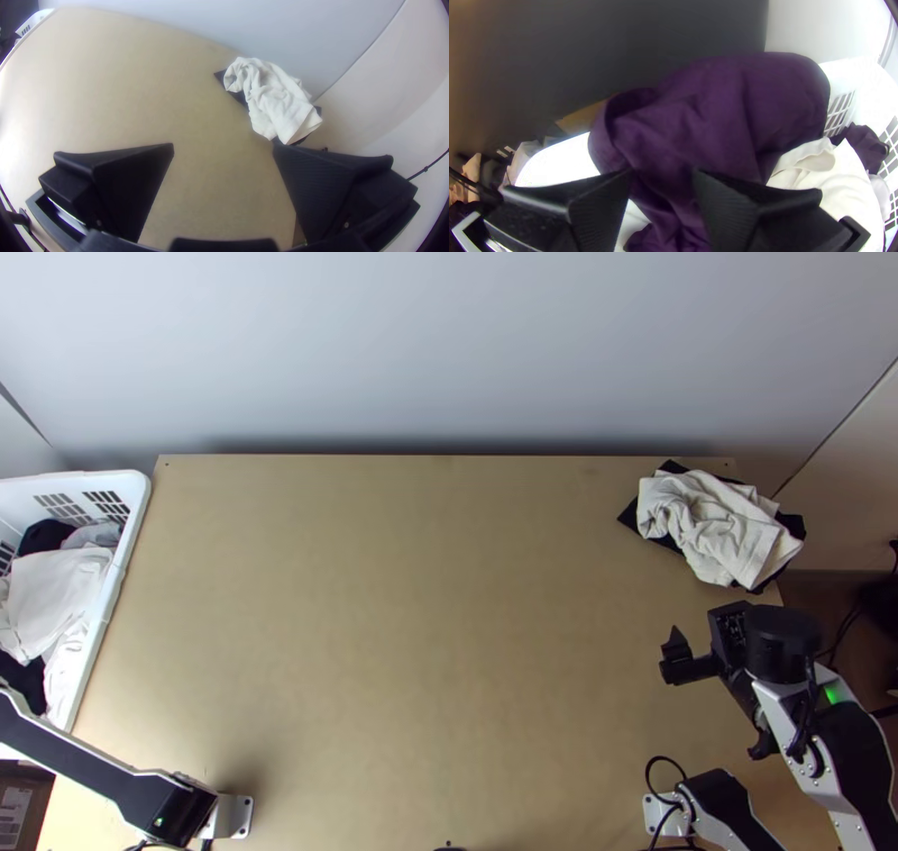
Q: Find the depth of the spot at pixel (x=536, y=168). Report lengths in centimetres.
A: about 12.9 cm
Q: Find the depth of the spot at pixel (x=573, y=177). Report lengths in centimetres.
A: about 13.5 cm
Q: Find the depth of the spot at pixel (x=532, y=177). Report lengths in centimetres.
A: about 12.5 cm
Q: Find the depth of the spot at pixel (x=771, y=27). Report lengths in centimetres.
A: about 59.2 cm
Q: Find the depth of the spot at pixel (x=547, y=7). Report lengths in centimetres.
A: about 31.1 cm
